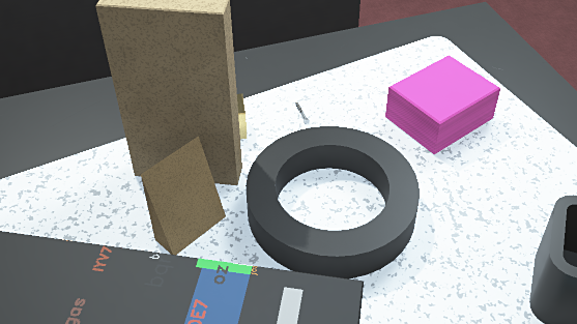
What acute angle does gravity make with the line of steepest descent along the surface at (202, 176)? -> 17°
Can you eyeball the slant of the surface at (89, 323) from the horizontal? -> 0°
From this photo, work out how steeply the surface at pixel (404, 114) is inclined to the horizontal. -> 90°
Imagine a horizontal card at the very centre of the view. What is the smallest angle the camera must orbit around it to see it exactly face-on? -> 44°
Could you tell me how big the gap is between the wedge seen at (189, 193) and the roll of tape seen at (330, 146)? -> 15 millimeters
